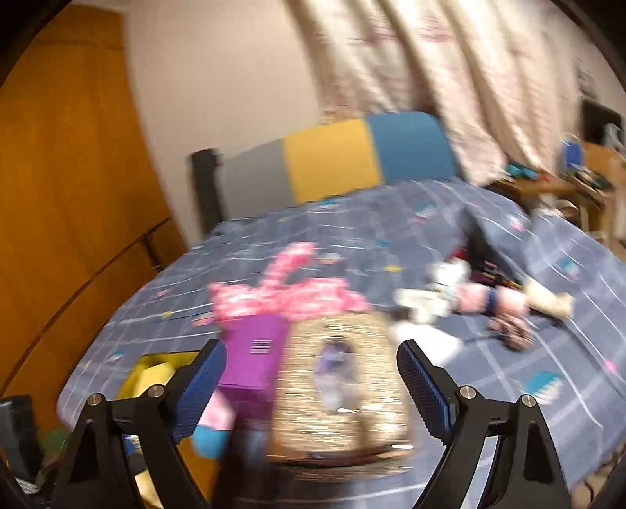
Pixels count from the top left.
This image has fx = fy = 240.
The extra depth of pixel (124, 225) over pixel (422, 237) is 371 millimetres.
Seen from the camera, pixel (270, 147) lies at a depth of 1000 millimetres.
Looking through the camera, pixel (185, 202) is about 1361 millimetres away.
The scene depth at pixel (352, 407) is 166 millimetres.
Along the camera's viewing axis, pixel (335, 114) is 1024 millimetres out.
The distance of pixel (124, 225) from pixel (422, 237) is about 1332 millimetres.
From pixel (335, 114) to pixel (196, 395) it is 1288 millimetres.
By my estimate, pixel (196, 395) is 76 millimetres from the camera.
